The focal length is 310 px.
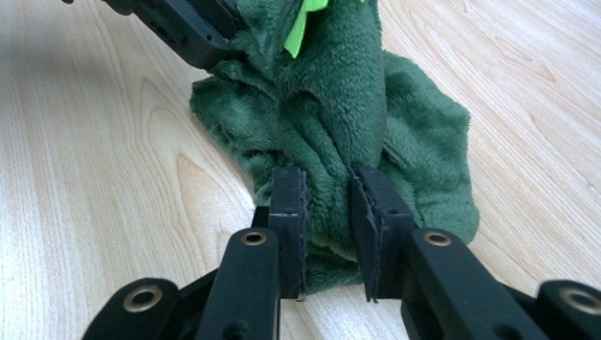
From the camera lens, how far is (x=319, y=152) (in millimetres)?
108

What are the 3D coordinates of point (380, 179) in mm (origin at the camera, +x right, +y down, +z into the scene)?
(24, 3, 93)

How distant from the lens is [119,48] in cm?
22.9

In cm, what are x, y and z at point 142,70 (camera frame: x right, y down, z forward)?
(-11.3, -7.1, 22.0)

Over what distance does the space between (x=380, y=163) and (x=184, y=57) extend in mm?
109

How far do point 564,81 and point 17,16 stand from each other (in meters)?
0.434

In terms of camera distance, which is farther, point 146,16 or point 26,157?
point 26,157

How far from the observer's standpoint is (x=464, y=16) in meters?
0.280

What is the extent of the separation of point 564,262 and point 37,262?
273 mm

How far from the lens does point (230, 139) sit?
6.70 inches

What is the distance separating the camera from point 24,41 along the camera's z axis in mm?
227

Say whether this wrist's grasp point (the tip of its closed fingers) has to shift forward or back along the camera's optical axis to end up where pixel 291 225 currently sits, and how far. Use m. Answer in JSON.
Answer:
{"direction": "back", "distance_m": 0.039}

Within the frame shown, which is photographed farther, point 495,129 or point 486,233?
point 495,129

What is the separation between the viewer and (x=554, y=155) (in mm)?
205

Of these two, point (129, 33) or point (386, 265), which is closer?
point (386, 265)

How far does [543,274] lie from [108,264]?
22.5 centimetres

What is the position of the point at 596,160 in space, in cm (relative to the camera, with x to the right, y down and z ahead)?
(19.8, -0.6, 20.5)

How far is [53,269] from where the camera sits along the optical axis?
147mm

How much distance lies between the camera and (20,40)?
0.227 m

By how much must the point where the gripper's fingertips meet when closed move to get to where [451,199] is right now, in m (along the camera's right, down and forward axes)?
(0.061, 0.007, 0.029)

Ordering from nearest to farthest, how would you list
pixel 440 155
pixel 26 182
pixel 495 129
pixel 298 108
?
pixel 298 108 → pixel 440 155 → pixel 26 182 → pixel 495 129

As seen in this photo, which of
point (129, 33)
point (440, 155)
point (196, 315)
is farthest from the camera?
point (129, 33)

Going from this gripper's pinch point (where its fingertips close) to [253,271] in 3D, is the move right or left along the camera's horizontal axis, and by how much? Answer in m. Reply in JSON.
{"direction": "left", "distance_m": 0.018}

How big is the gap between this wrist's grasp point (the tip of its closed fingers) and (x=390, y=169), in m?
0.046

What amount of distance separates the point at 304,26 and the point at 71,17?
9.58 inches

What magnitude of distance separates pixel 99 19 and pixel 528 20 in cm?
37.4

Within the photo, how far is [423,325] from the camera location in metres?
0.063
